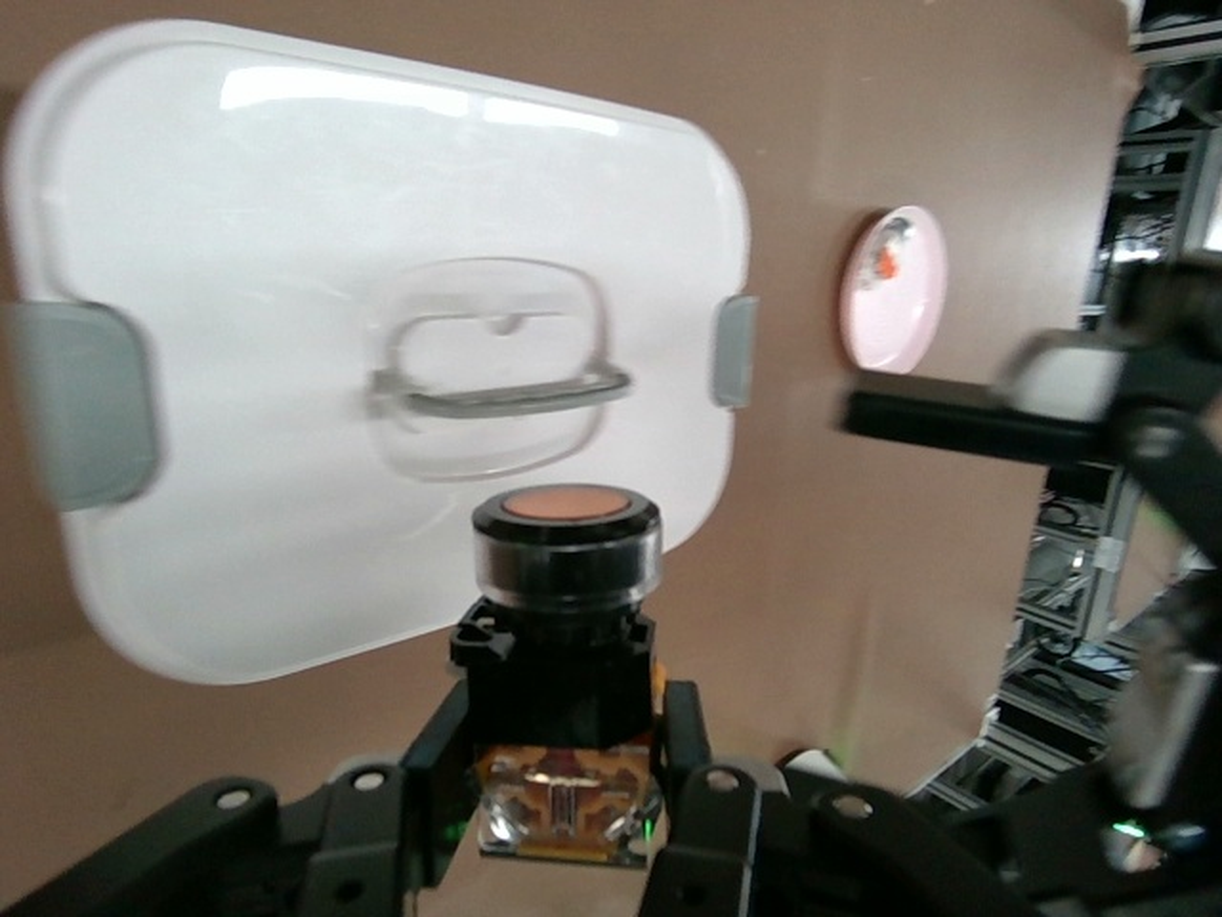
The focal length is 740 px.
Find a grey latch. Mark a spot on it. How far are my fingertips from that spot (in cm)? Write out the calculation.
Where the fingertips would meet: pixel (570, 746), depth ≈ 16.4 cm
Grey latch: pixel (79, 354), depth ≈ 22.3 cm
Ahead = object depth − fingertip depth = 22.3 − 16.4 = 5.9 cm
Right of the fingertips ≈ -15.3 cm
Down from the fingertips ≈ -9.6 cm
Distance = √(ahead² + right² + down²) = √(5.9² + (-15.3)² + (-9.6)²) = 19.0 cm
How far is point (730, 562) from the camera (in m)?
0.73
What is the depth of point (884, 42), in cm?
69.2
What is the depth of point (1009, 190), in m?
0.92
